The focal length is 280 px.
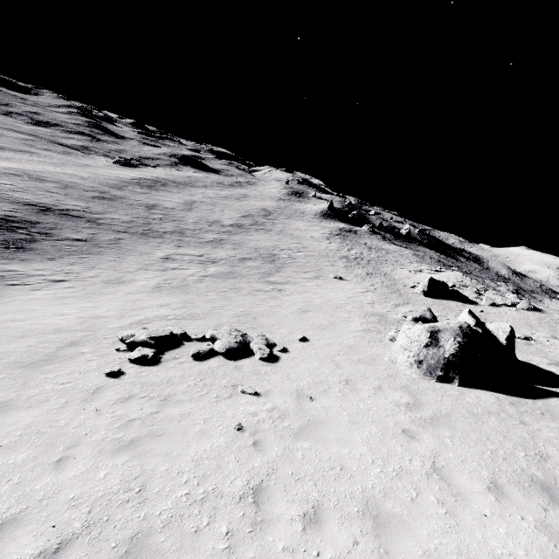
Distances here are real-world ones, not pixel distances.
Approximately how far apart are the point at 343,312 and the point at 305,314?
144 inches

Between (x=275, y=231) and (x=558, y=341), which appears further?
(x=275, y=231)

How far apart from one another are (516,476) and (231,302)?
16.5 meters

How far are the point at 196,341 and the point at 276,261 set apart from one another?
90.2ft

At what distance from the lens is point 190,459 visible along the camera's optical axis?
624 centimetres

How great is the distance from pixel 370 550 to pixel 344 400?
182 inches

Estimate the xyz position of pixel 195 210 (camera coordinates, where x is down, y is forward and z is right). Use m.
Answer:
(-14.61, 58.81, -17.74)

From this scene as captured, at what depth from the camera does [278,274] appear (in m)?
32.9

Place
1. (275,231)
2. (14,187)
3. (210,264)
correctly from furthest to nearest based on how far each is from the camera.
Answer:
(275,231), (14,187), (210,264)

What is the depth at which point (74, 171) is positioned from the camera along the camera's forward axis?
63438 millimetres

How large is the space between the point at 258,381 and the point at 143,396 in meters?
3.69

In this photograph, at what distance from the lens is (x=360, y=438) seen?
7371 millimetres

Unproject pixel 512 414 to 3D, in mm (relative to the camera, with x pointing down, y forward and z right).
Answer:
(4443, 9203, 7664)

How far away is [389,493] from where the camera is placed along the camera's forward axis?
5.75 m

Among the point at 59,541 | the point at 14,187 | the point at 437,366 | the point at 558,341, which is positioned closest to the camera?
the point at 59,541

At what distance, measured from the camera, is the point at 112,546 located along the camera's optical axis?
14.5 feet

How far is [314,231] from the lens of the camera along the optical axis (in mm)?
62562

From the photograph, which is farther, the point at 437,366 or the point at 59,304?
the point at 59,304

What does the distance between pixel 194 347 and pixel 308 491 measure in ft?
26.4

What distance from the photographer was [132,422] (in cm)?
733

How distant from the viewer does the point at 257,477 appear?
591 cm

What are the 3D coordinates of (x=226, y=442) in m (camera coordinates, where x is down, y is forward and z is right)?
(4.00, 6.86, -1.30)

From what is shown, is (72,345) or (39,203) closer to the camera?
(72,345)
